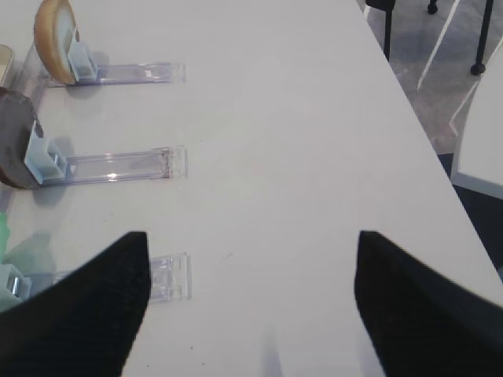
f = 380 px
Input: Is the patty at (x=16, y=137) positioned less than 20 centimetres from the arm's fingertips? (Y/N)
Output: N
